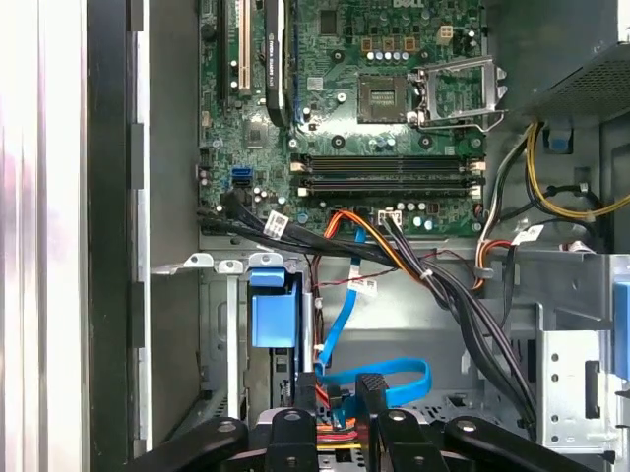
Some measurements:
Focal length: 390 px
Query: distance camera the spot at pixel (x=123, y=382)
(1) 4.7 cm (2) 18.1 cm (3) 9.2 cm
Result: 2
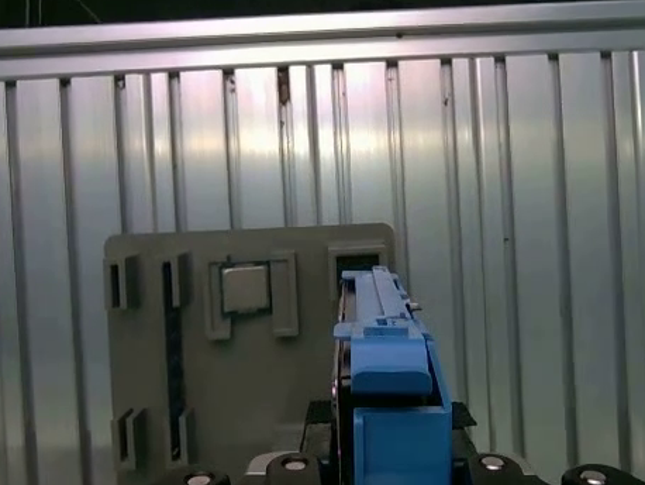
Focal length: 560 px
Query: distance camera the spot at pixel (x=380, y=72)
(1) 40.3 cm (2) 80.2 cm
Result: 1
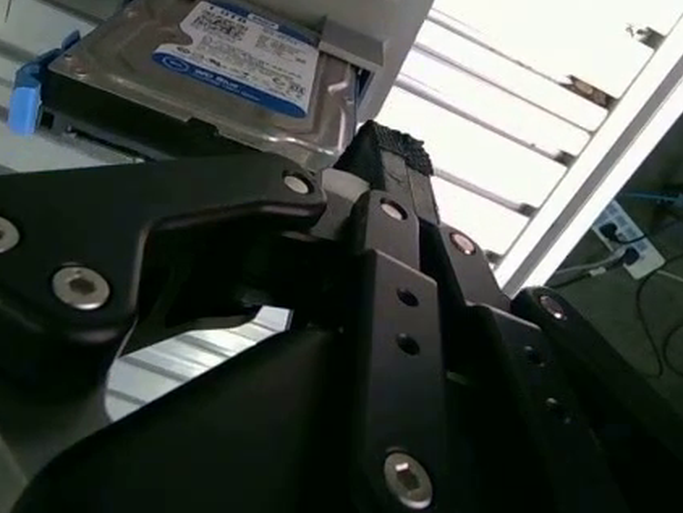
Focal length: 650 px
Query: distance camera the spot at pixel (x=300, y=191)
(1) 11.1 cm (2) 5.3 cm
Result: 1
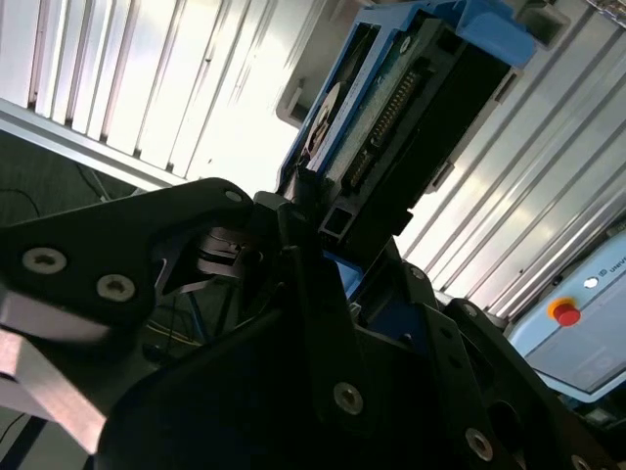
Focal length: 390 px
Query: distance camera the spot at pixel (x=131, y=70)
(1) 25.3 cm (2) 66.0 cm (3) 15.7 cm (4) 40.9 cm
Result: 4
